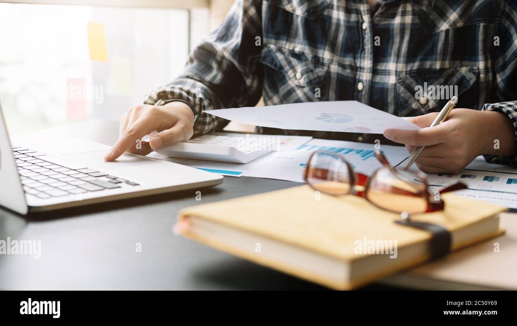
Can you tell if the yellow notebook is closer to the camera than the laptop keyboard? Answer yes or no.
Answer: yes
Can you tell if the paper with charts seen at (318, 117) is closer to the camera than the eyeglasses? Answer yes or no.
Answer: no
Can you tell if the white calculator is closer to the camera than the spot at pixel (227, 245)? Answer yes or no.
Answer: no
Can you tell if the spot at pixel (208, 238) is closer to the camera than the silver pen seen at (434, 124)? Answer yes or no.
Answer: yes
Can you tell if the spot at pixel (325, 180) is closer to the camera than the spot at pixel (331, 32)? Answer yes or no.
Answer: yes
